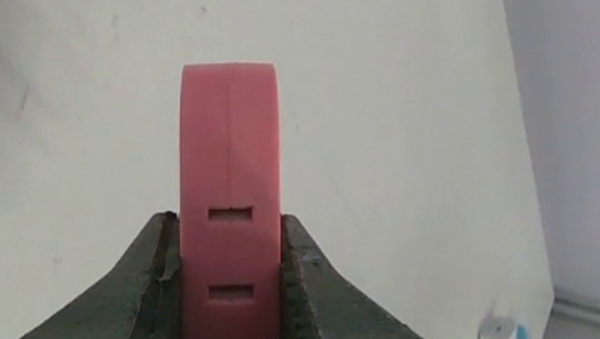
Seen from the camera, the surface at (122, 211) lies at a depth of eleven inches.
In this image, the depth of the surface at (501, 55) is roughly twenty-six inches.
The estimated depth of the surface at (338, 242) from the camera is seventeen inches.
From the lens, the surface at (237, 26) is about thirteen inches away.
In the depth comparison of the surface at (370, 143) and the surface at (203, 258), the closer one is the surface at (203, 258).
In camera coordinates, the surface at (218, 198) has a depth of five inches.
